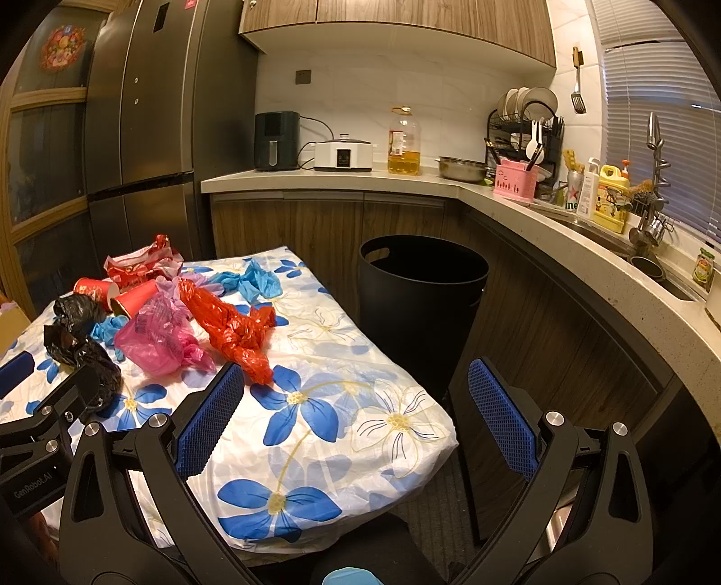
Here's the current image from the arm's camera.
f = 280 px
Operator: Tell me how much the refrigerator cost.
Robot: The photo can't show what the refrigerator cost, so I can't tell.
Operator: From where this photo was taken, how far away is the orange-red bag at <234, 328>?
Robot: 0.285 meters
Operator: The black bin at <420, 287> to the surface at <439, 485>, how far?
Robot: 0.756 meters
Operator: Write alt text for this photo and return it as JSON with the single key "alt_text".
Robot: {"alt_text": "A kitchen seen from between gripper jaws, with crumpled plastic bags and red cups on a floral-covered table, a black bin beside it, and a curved counter with a sink behind."}
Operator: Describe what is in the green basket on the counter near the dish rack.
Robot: The basket near the dish rack is pink rather than green, and it holds kitchen utensils.
